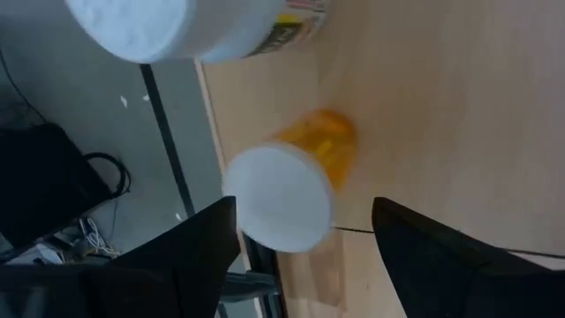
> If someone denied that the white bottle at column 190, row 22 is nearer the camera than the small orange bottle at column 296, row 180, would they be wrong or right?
Wrong
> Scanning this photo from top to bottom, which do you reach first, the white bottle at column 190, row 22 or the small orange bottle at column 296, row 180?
The white bottle
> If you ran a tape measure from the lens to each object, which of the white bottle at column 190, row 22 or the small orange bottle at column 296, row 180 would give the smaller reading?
The white bottle
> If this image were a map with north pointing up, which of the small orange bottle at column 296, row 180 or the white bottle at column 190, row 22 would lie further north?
The white bottle
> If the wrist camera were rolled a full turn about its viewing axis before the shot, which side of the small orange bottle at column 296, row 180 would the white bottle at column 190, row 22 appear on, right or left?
Left
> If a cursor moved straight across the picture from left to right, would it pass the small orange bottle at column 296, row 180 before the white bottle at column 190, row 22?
No
